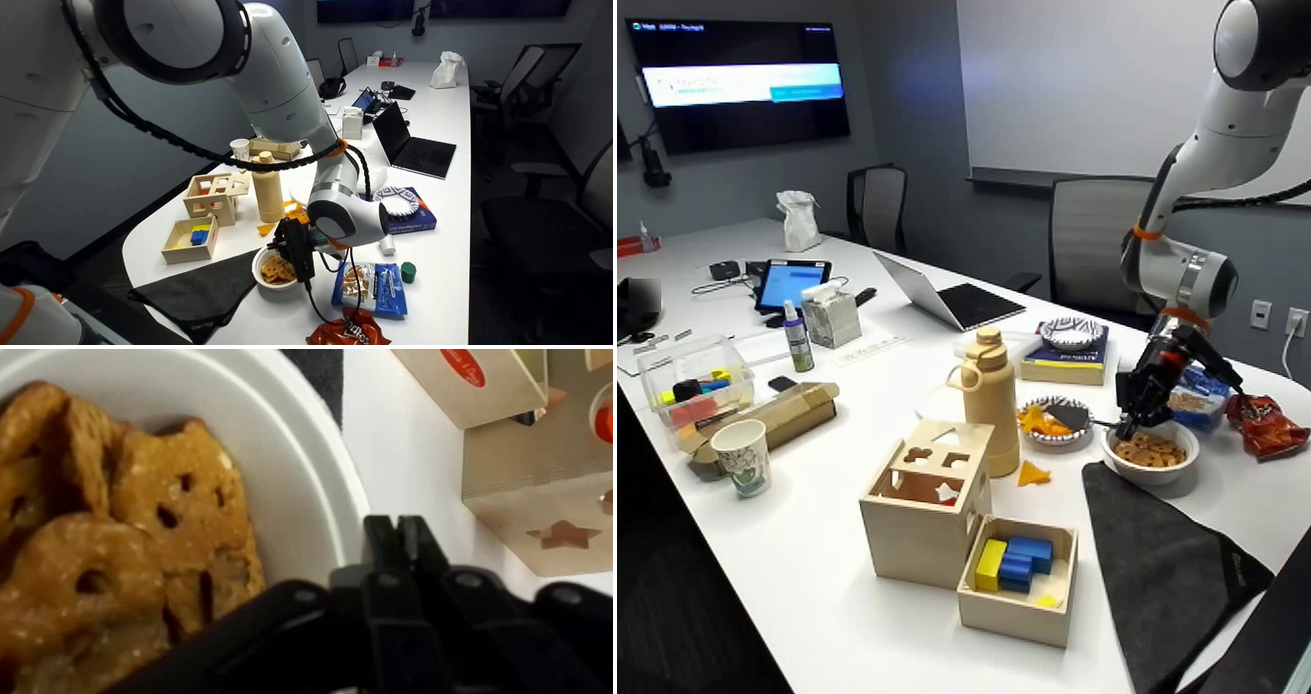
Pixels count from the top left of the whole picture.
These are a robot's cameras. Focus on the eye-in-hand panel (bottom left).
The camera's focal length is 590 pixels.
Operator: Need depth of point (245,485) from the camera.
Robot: 20.1 centimetres
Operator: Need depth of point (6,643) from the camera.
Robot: 12.5 centimetres
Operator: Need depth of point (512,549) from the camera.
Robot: 45.1 centimetres
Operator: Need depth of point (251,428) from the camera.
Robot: 18.8 centimetres
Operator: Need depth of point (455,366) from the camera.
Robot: 36.5 centimetres
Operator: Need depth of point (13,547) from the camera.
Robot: 13.6 centimetres
